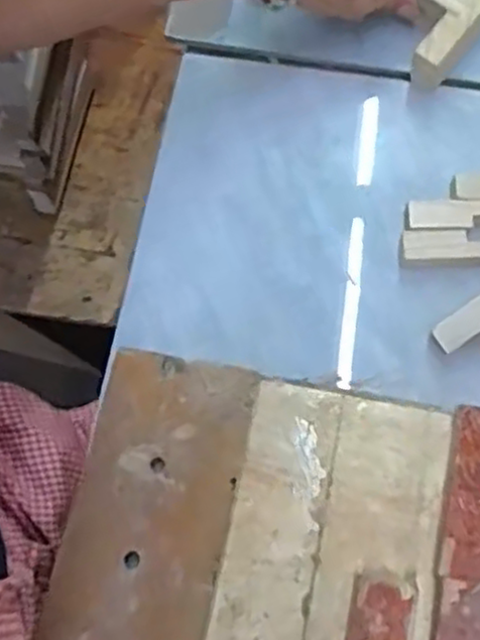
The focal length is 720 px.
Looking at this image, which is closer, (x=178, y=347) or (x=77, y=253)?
(x=178, y=347)

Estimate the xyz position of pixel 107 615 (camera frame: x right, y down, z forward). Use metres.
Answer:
(-0.065, 0.148, 0.400)

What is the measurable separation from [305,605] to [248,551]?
37 millimetres

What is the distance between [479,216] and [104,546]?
0.286 metres

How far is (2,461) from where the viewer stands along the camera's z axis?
1.420 feet

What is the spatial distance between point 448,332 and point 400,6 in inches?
8.71

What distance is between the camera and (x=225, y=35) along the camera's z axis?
19.79 inches

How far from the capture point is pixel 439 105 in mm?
478

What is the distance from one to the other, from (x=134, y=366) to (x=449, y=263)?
199mm

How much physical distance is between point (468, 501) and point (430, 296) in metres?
0.133

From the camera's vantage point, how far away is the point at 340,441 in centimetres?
38.6

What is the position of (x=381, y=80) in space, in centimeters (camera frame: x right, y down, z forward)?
(9.9, -16.9, 48.4)

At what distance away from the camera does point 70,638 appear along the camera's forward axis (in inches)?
15.66

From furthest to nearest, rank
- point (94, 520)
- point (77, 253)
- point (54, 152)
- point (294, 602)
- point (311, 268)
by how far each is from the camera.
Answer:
point (77, 253) > point (54, 152) > point (311, 268) > point (94, 520) > point (294, 602)

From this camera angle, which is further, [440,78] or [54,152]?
[54,152]

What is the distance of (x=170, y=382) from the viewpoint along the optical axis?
16.80 inches

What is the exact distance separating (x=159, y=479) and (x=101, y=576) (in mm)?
54

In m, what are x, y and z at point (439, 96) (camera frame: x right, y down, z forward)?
(0.139, -0.156, 0.479)

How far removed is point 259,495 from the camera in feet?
1.261

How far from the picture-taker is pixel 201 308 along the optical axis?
447mm

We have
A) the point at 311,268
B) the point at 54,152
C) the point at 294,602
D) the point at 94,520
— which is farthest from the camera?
the point at 54,152

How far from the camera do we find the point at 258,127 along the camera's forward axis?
47.6 centimetres
